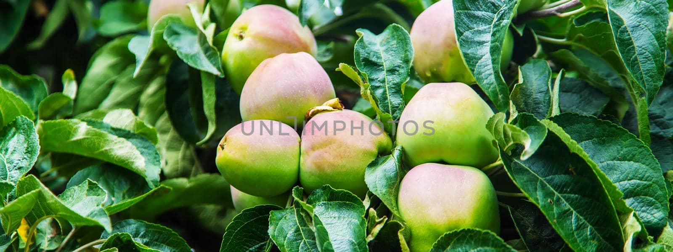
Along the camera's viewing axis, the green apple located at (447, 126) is 436 millimeters out.
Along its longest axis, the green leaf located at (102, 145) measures 95 millimeters.
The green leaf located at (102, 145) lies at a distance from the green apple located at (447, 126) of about 259 millimeters.
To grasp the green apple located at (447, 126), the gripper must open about 57 millimeters.
